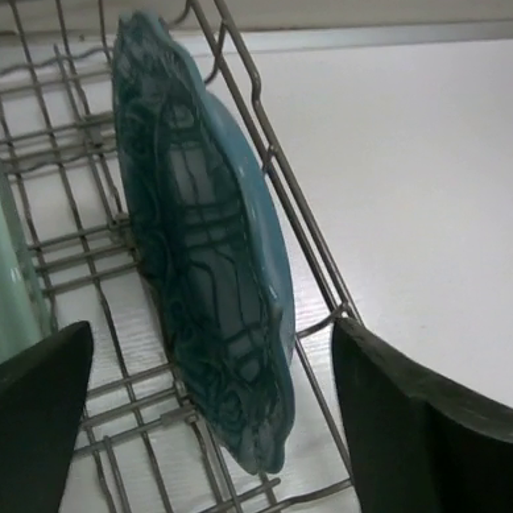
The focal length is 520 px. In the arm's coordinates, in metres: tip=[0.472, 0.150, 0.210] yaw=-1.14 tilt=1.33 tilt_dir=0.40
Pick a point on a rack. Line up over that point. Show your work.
Rack: pixel (8, 24)
Going straight down, the gripper lands at: (187, 429)
Gap right in the picture: about -0.135 m
Gap up in the picture: about 0.268 m
Picture right, in the arm's axes = (cos(yaw), sin(yaw)) = (cos(-1.14), sin(-1.14)) = (0.418, -0.909)
Picture up, in the arm's axes = (-sin(yaw), cos(yaw)) = (0.909, 0.418)
Move = gap right * picture right + gap up * picture up = -0.135 * (0.418, -0.909) + 0.268 * (0.909, 0.418) = (0.187, 0.235) m
Goal = tip + move = (0.472, 0.150) + (0.187, 0.235) = (0.659, 0.385) m
Length of the move = sqrt(0.187^2 + 0.235^2) = 0.300 m
Lined up already (within 0.02 m)? 0.300 >= 0.02, so no
